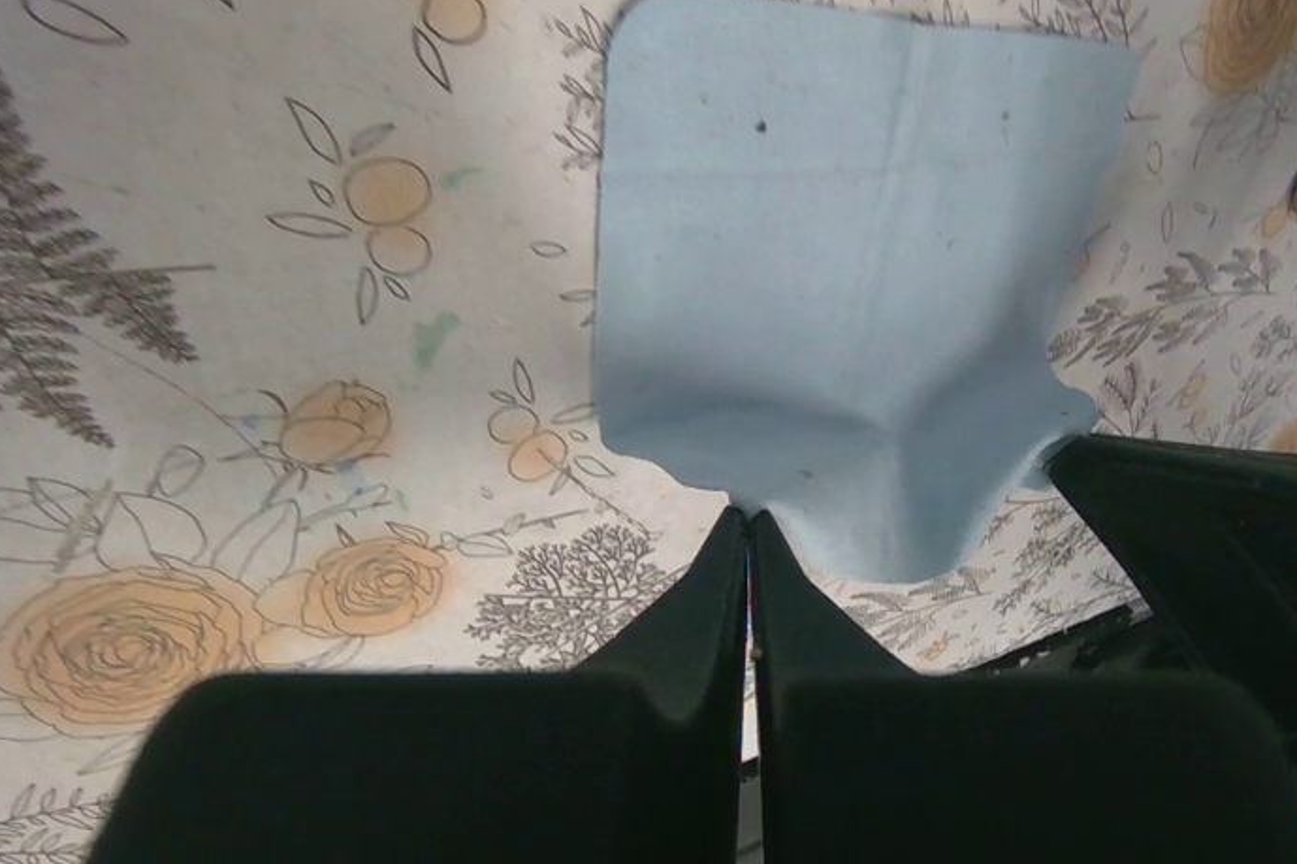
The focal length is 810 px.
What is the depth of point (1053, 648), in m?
0.343
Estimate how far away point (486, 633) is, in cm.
18.7
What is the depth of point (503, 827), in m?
0.030
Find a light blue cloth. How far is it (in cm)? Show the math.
Pixel: (861, 157)
Edges: (814, 565), (876, 15)
Apparent span = sqrt((876 - 814)**2 + (565 - 15)**2) = 553 px
Real span ~ 11.7 cm
Distance from the camera = focal length * real span / apparent span = 810 * 11.7 / 553 = 17.1 cm
